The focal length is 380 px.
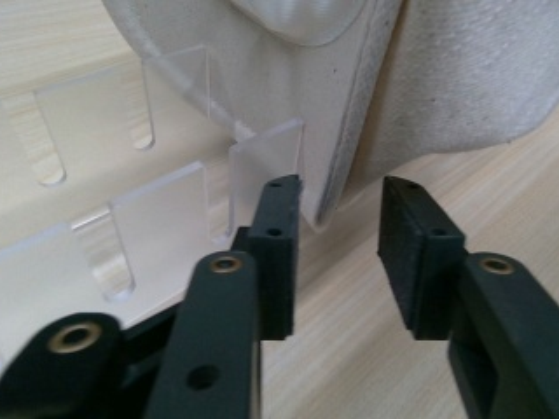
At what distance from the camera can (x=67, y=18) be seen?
1.091 ft

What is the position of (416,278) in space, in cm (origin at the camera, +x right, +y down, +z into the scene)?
(3.1, 1.6, 8.2)

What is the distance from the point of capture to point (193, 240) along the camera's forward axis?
0.447ft

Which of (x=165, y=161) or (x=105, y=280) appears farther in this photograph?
(x=165, y=161)

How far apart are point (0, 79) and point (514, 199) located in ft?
1.101

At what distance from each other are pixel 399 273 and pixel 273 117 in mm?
85

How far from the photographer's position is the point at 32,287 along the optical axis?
10.6 cm

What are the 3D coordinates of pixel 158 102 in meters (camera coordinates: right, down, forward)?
(-0.053, -0.047, 0.170)

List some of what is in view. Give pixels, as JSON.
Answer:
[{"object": "slotted acrylic wall", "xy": [77, 112]}]

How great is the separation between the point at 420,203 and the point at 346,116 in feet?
0.124

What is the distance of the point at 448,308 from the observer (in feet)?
0.271

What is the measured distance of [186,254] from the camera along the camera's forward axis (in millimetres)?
139

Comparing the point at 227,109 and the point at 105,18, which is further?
the point at 105,18

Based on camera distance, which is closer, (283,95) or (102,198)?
(283,95)

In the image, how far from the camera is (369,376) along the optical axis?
0.471ft

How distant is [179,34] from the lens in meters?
0.177

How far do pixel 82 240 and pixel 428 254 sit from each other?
6.22 inches

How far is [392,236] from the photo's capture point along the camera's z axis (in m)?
0.101
